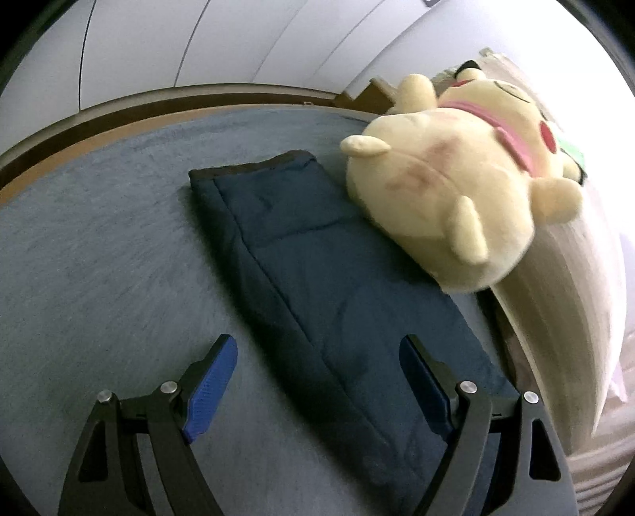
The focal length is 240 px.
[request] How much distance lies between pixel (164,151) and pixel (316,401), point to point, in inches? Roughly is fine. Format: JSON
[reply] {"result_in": 9}
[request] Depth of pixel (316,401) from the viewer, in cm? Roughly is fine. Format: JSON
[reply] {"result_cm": 13}
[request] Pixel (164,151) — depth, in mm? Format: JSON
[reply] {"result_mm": 161}
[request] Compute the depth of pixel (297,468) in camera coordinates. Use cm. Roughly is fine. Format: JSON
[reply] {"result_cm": 12}
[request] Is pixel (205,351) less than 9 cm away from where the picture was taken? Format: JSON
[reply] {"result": false}
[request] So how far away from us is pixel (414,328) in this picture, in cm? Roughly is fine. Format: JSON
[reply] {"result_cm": 17}
